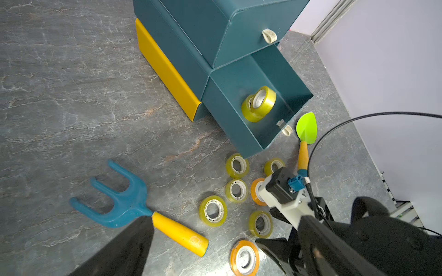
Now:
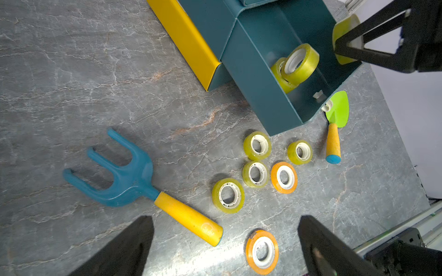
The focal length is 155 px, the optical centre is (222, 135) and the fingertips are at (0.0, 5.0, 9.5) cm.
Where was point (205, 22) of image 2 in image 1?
[187, 74]
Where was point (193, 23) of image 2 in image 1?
[178, 72]
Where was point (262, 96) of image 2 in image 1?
[233, 129]
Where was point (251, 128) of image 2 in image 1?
[232, 150]
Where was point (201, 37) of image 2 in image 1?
[185, 83]
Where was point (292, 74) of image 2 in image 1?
[258, 109]
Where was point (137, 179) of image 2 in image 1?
[134, 202]
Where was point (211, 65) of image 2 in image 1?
[194, 103]
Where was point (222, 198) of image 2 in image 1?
[207, 214]
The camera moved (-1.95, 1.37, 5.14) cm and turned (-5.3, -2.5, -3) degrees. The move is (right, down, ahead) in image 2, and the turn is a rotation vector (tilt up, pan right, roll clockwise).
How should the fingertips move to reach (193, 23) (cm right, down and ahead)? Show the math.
Same point in image 1: (178, 72)
Lens distortion: small
Corrected for the turn = (178, 72) rotated by (5.3, 2.5, 3) degrees = (187, 53)
Shift in y = 53 - 23 = 30 px
Pixels from centre = 53 - 135 = -82 px
Depth = (focal length * move down - pixels from centre * move ahead) / shift = (155 * 1.37 - (-82) * 5.14) / 30 = (212.35 - (-421.48)) / 30 = 633.83 / 30 = 21.1 cm
Right of the camera ≈ -4.0 cm
Down from the camera ≈ -14.3 cm
Offset = (right, down, depth) - fingertips = (-4.0, -14.3, 21.1) - (0.0, 5.0, 9.5) = (-4.0, -19.3, 11.6) cm
Between the fingers? no
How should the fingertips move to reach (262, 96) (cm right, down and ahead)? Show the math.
Same point in image 1: (233, 129)
Lens distortion: small
Corrected for the turn = (233, 129) rotated by (5.3, 2.5, 3) degrees = (241, 115)
Shift in x = 241 - 262 = -21 px
Pixels from centre = 241 - 222 = 19 px
Depth = (focal length * move right - pixels from centre * move ahead) / shift = (155 * (-1.95) - 19 * 5.14) / (-21) = (-302.25 - 97.66) / (-21) = -399.91 / (-21) = 19.0 cm
Right of the camera ≈ 4.8 cm
Down from the camera ≈ -4.5 cm
Offset = (right, down, depth) - fingertips = (4.8, -4.5, 19.0) - (0.0, 5.0, 9.5) = (4.8, -9.5, 9.5) cm
Between the fingers? no
